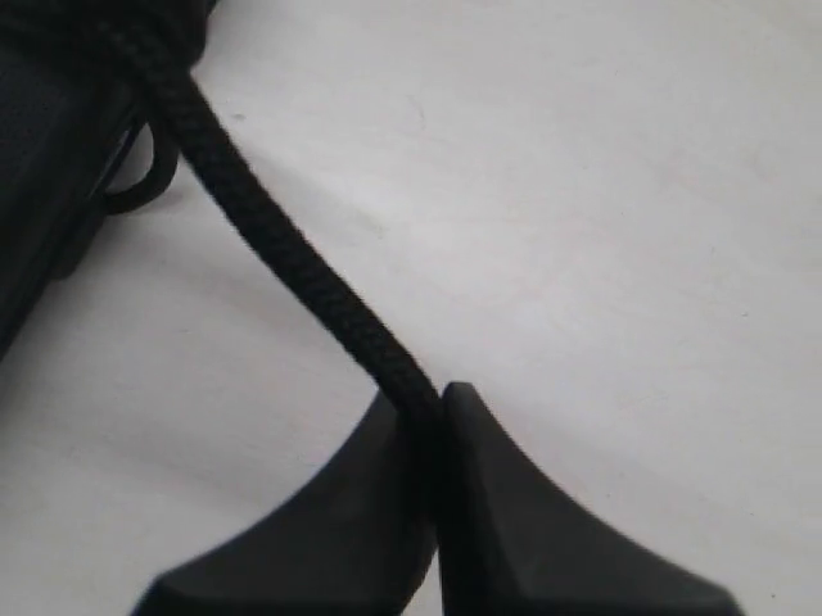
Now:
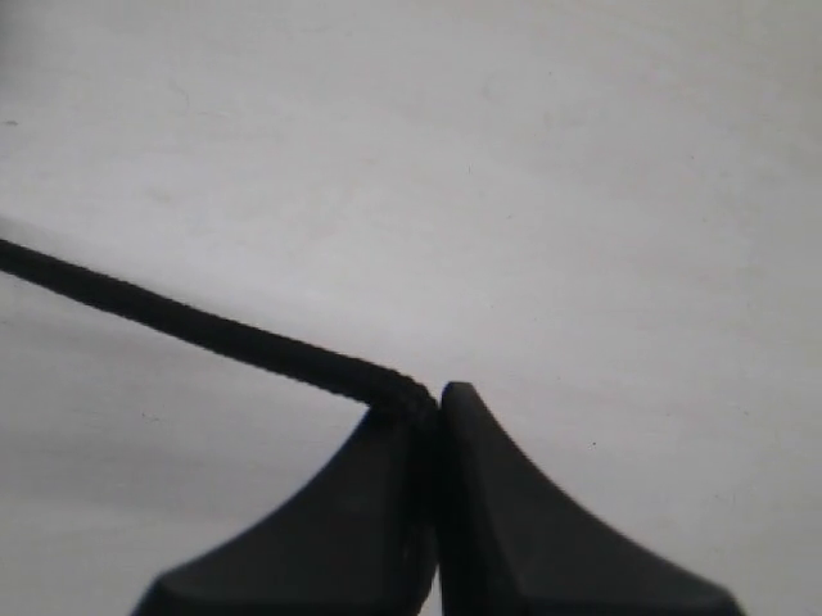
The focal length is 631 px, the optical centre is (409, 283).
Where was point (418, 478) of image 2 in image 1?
on the gripper
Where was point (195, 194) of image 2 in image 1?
[428, 231]
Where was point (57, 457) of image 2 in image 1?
[224, 487]
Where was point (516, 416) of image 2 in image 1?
[711, 556]
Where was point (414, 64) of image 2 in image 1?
[703, 123]
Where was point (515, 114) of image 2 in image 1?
[805, 202]
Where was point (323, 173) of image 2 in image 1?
[568, 232]
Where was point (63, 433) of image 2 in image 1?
[236, 462]
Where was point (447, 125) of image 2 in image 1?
[722, 200]
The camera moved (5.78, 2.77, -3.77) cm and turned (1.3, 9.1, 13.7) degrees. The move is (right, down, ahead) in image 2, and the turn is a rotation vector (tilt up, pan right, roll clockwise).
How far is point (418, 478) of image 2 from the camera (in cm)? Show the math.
Match in image 1: it moves with the camera, so can't triangulate
Estimated depth ~ 10.6 cm
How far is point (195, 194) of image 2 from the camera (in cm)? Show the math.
Match in image 1: (428, 231)
Lens distortion: small
With the camera's turn undone = (428, 231) rotated by (-1.3, -9.1, -13.7) degrees = (317, 254)
Disparity in x = 317 - 195 = 122 px
Pixels from centre = 317 - 409 = -92 px
Depth = (focal length * move right - pixels from centre * move ahead) / disparity = (631 * 5.78 - (-92) * (-3.77)) / 122 = (3647.18 - 346.84) / 122 = 3300.34 / 122 = 27.1 cm
